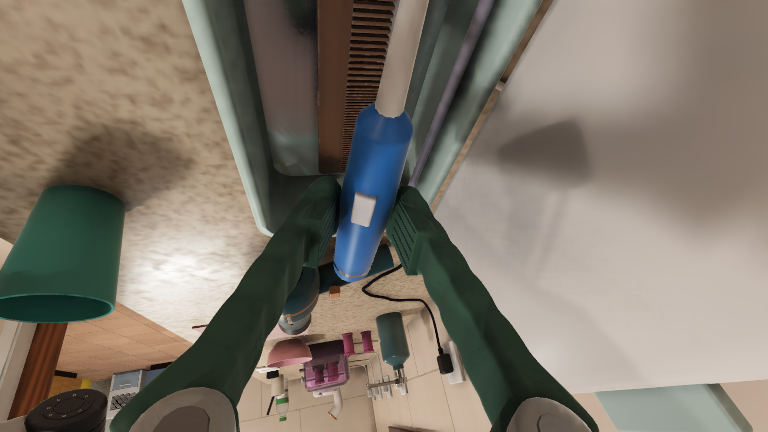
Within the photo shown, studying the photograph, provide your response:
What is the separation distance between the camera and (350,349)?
3.143ft

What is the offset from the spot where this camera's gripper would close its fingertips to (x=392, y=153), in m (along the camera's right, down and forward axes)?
(0.014, -0.020, -0.055)

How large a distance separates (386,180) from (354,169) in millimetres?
14

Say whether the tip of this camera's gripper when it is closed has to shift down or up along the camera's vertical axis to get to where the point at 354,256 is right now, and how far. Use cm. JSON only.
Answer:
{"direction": "down", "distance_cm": 2.8}

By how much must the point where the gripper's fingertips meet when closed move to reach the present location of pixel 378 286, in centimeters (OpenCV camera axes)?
(0.0, 14.2, 46.1)

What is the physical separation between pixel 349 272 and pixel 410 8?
0.164 metres

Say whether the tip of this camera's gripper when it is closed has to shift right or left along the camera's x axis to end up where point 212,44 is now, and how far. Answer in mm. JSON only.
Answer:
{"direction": "left", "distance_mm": 51}

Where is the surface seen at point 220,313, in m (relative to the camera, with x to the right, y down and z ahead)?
(-0.044, 0.026, 0.087)

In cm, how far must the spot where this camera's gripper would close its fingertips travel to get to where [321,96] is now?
8.3

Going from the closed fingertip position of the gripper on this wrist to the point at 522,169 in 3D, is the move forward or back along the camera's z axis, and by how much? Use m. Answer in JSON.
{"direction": "back", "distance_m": 0.032}

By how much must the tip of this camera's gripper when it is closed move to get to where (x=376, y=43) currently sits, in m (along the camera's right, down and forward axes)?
(0.006, -0.094, 0.008)

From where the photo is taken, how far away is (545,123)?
128mm

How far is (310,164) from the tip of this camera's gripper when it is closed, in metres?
0.109

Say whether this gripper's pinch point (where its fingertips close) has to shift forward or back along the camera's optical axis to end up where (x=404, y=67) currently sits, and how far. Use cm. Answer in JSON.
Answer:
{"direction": "back", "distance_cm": 7.9}

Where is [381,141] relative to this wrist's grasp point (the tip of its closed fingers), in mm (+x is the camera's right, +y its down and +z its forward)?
(10, -23, -60)

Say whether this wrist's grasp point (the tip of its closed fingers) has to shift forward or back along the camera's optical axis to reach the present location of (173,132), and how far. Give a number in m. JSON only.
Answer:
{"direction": "forward", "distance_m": 0.053}

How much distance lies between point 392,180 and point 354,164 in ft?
0.056

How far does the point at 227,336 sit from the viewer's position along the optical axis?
8.2cm

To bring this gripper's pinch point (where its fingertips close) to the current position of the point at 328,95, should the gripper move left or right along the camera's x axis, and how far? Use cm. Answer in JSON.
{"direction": "left", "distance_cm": 2.5}

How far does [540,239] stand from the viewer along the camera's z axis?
0.474 ft
